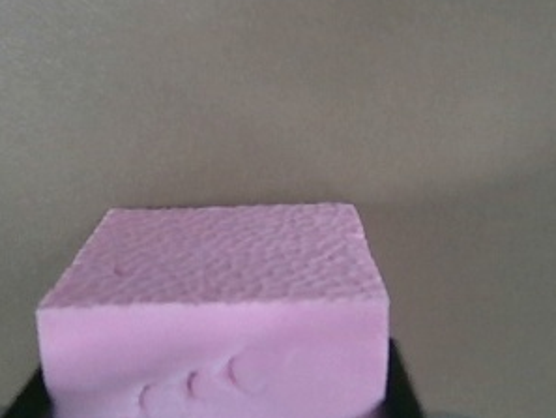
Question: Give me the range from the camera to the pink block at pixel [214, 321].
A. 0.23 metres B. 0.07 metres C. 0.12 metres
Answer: C

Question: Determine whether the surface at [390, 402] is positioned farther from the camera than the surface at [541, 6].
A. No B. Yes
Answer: A

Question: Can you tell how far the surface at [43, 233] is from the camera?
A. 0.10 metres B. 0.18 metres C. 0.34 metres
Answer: B

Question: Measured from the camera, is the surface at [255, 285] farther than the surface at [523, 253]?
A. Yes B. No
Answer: B

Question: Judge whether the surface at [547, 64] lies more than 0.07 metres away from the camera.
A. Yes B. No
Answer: A

